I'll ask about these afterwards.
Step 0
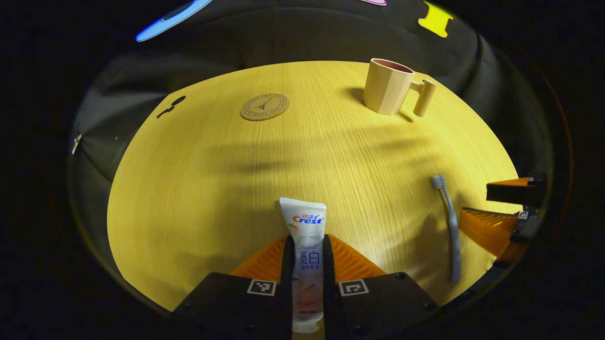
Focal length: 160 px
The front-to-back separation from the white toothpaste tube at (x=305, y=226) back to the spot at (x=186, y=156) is 8 centimeters.
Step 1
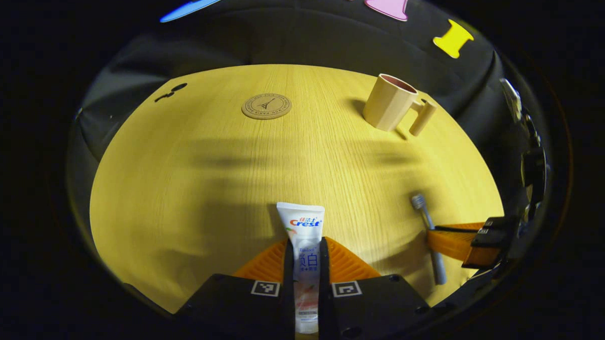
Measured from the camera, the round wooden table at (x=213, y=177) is 18 centimeters away.
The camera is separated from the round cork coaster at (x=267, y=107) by 26 centimeters.
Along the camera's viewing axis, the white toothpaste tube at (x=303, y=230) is 13 centimeters out.
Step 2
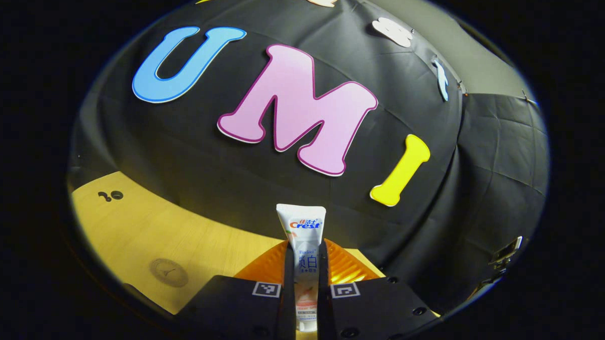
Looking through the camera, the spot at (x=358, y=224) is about 56 centimeters away.
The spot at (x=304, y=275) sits 10 centimeters from the camera.
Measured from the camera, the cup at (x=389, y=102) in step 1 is 22 centimeters away.
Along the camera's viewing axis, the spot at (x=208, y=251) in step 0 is 14 centimeters out.
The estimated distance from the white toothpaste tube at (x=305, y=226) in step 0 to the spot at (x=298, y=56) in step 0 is 54 centimeters.
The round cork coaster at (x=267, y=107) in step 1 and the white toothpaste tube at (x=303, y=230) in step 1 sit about 24 centimeters from each other.
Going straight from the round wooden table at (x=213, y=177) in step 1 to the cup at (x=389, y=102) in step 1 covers 29 centimeters.
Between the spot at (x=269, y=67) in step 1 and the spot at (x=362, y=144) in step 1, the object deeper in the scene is the spot at (x=269, y=67) in step 1.
